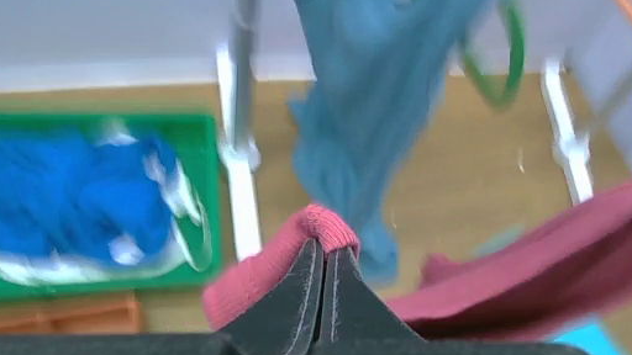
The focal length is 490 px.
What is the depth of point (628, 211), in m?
0.248
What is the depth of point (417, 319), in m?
0.250
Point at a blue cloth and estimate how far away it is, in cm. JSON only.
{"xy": [57, 192], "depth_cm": 52.6}
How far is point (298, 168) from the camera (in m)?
0.663
